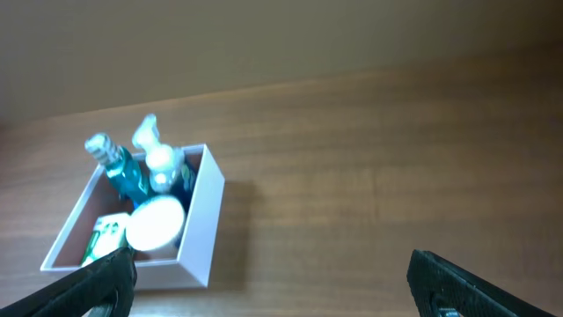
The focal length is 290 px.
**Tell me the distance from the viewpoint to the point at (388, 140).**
About 20.0in

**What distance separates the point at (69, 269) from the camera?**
About 13.7in

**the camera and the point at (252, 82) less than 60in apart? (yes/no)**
Yes

